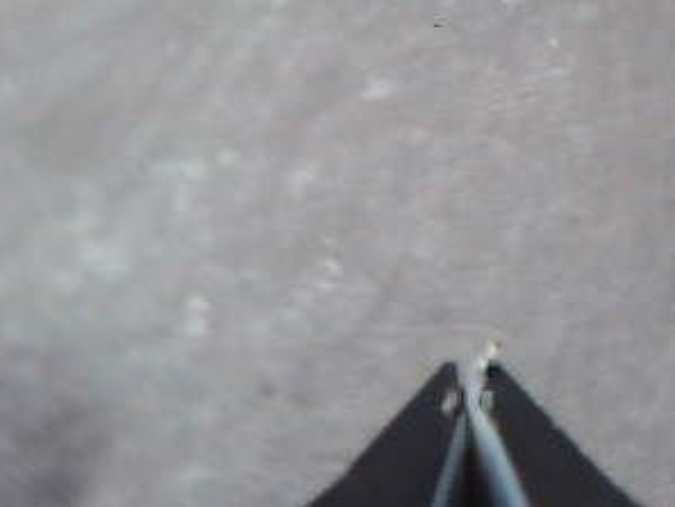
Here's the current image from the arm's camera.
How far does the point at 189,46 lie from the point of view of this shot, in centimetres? About 61.2 centimetres from the camera.
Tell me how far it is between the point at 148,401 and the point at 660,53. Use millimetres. About 236 millimetres, straight-line.
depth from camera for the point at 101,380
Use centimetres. Roughly 38.4 centimetres.
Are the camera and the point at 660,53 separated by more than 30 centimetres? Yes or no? yes
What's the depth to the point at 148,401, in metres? Around 0.363 metres.
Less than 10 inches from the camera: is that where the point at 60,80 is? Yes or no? no
